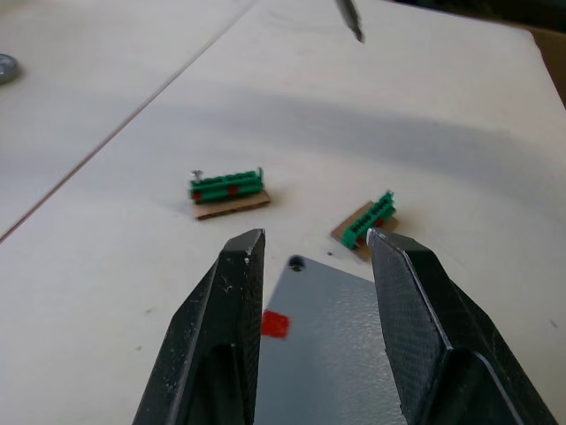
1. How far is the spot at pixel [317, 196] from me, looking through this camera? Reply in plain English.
The camera is separated from the spot at pixel [317, 196] by 250 mm.
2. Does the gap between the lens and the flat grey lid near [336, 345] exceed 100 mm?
Yep
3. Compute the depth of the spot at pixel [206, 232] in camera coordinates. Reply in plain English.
The depth of the spot at pixel [206, 232] is 219 mm.
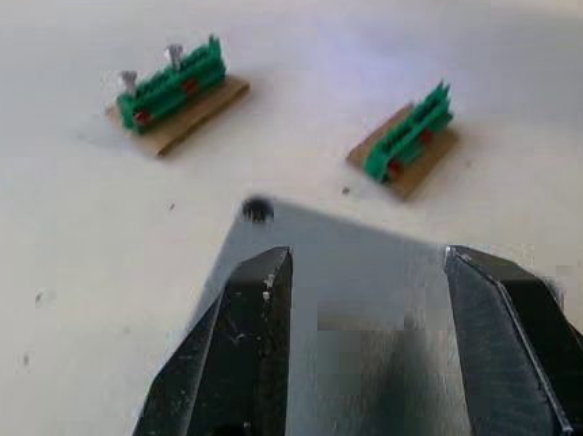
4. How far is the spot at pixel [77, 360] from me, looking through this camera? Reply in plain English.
The camera is separated from the spot at pixel [77, 360] by 157 mm.
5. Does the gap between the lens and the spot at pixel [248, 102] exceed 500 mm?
Nope
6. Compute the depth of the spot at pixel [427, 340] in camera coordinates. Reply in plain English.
The depth of the spot at pixel [427, 340] is 110 mm.
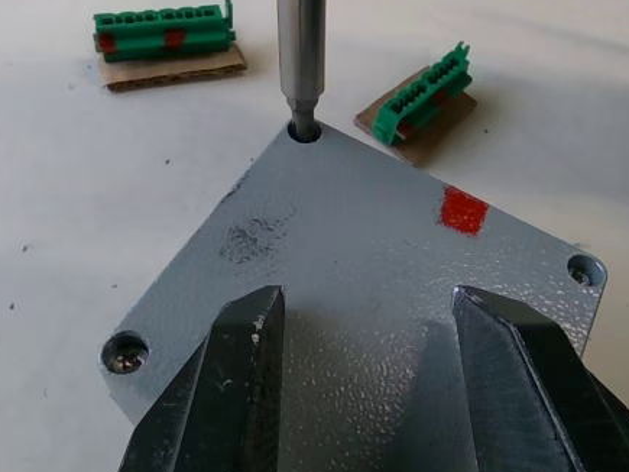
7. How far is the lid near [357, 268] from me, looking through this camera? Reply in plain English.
The camera is separated from the lid near [357, 268] by 109 mm.
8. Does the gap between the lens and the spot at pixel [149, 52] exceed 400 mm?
Nope
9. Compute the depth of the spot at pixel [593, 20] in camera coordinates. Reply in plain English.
The depth of the spot at pixel [593, 20] is 264 mm.
